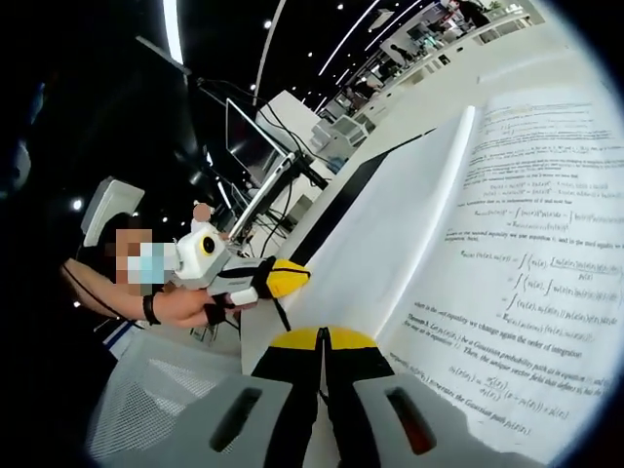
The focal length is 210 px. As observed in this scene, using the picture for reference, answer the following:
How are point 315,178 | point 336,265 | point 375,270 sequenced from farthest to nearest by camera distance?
point 315,178 > point 336,265 > point 375,270

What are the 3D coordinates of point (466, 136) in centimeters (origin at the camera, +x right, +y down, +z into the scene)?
(13.4, -9.4, 13.6)

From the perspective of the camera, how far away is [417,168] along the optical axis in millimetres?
194

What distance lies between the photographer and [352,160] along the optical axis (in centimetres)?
54.2

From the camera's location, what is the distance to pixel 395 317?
9.8 centimetres

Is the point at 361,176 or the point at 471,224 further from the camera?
the point at 361,176

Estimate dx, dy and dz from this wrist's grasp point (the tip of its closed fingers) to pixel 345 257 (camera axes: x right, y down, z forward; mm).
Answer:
(21, -43, 73)

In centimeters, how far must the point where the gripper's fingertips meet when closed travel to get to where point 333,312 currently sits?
2.6

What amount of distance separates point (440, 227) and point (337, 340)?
0.088 m

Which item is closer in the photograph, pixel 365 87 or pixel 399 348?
pixel 399 348

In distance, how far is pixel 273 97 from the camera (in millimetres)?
3969

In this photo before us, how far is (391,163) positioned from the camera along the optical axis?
0.276 m

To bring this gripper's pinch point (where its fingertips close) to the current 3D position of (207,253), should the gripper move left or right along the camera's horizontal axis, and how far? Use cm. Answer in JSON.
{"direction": "left", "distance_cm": 14.6}

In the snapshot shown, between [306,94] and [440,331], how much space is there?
5.689 metres

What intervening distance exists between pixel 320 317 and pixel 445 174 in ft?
0.511

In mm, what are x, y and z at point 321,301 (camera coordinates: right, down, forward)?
(1, 56, 178)

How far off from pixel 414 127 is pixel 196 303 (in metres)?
0.455

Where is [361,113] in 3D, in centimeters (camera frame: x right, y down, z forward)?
(62.1, -189.7, 267.2)

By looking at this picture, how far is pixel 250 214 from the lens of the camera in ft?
1.516

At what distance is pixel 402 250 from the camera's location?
5.25 inches

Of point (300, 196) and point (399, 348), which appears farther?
point (300, 196)

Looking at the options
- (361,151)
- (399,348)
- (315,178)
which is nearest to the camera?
(399,348)

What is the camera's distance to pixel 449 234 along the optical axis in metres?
0.100

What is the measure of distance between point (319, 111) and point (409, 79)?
10.703ft

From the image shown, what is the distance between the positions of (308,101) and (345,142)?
7.776 ft

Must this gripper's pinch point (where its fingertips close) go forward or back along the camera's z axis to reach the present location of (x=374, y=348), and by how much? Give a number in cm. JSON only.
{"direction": "back", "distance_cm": 4.3}

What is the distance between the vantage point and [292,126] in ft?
12.905
